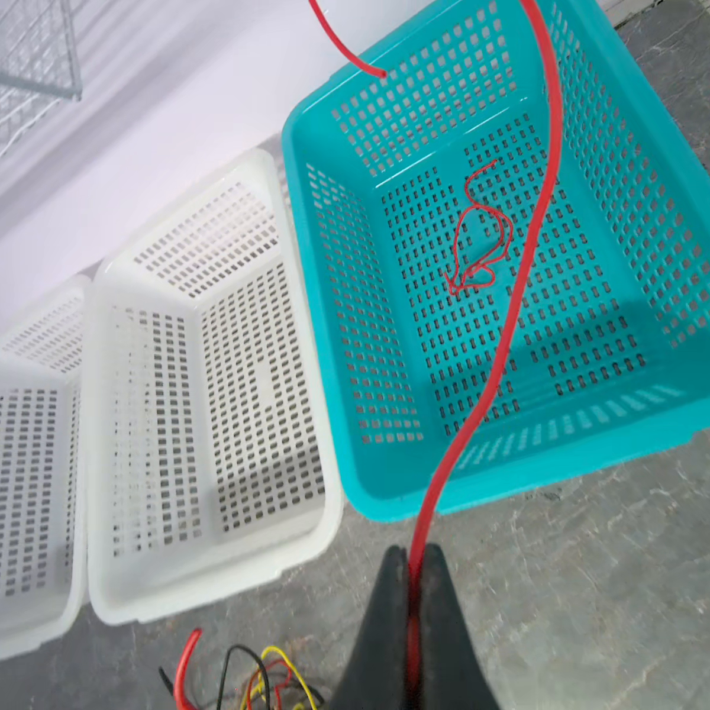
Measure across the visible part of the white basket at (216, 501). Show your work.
Physical span ≈ 35.0 cm
Edge pixels: (156, 219), (225, 596)
Span in the image = √((225 - 156)² + (596 - 219)²) = 383 px
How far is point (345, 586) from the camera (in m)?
0.36
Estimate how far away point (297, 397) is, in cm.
41.7
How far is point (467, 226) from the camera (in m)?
0.39
